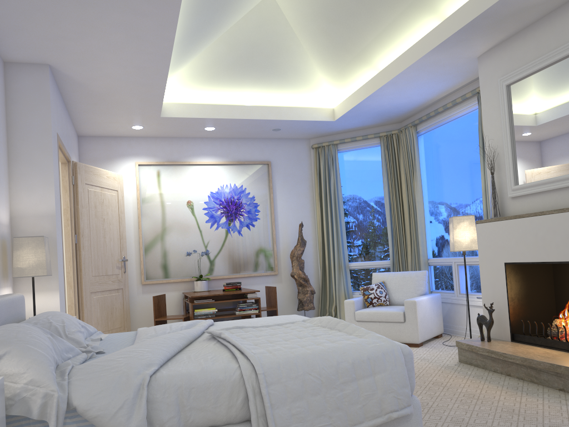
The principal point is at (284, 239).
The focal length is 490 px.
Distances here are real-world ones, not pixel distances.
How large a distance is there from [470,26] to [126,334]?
3.21 m

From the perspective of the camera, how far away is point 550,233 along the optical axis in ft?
11.1

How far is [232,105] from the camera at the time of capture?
214 inches

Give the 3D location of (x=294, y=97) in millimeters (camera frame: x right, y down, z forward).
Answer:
(119, -1644, 5684)

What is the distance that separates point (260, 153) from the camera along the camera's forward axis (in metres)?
6.36

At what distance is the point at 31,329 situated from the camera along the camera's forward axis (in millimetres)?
1927

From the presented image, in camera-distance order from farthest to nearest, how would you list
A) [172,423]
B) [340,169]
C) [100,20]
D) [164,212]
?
[340,169]
[164,212]
[100,20]
[172,423]

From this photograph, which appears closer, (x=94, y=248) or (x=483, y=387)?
(x=483, y=387)

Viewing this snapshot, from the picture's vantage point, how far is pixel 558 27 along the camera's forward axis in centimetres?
336

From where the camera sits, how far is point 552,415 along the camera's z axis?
2.60 metres

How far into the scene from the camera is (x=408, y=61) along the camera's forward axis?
423 cm

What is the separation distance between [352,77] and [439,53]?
4.53 ft

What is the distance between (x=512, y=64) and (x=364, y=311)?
2.58m

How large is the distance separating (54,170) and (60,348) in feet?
6.68

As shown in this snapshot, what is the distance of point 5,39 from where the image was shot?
3288mm

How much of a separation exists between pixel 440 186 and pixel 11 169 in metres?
4.18

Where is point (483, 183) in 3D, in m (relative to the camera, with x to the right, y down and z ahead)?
(1.85, -0.52, 4.58)

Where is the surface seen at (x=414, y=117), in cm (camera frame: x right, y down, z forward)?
(152, -144, 576)

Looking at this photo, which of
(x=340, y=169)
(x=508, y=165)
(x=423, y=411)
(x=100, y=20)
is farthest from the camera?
(x=340, y=169)

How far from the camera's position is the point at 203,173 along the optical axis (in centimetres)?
612

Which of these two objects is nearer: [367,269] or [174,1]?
[174,1]

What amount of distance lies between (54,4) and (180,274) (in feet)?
11.7
